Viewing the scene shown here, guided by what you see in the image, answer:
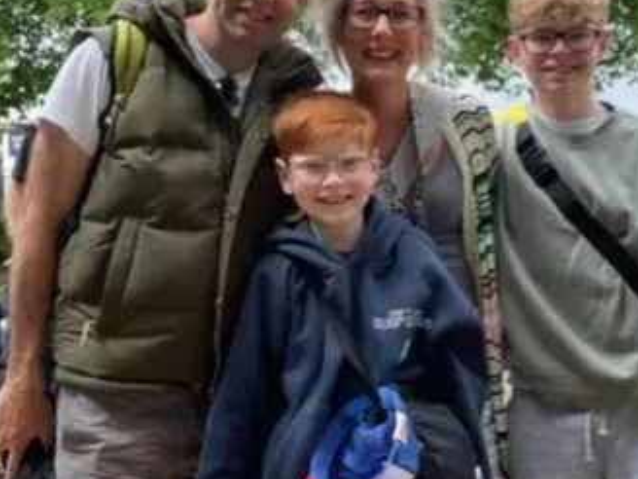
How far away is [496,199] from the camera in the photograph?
274 centimetres

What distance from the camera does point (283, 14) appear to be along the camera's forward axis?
2676 millimetres

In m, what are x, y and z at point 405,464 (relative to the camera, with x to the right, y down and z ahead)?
(0.17, 0.43, 2.40)

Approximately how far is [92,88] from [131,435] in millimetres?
721

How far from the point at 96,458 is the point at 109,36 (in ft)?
2.88

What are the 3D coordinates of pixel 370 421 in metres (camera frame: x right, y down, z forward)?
(0.10, 0.35, 2.41)

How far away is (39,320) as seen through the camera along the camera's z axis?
270 centimetres

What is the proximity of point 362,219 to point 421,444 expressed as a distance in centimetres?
46

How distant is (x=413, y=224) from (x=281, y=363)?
0.44 meters

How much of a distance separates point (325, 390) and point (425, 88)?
774 millimetres

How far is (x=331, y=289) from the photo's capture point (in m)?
2.42

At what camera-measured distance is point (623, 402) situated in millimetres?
2702

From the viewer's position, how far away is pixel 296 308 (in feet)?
8.01

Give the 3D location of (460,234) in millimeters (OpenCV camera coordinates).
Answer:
(303, -10, 2683)

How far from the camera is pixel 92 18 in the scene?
1483 centimetres

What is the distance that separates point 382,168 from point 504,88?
25786 millimetres

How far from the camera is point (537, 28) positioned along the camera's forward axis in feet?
8.88

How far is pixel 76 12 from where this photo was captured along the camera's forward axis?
15066 millimetres
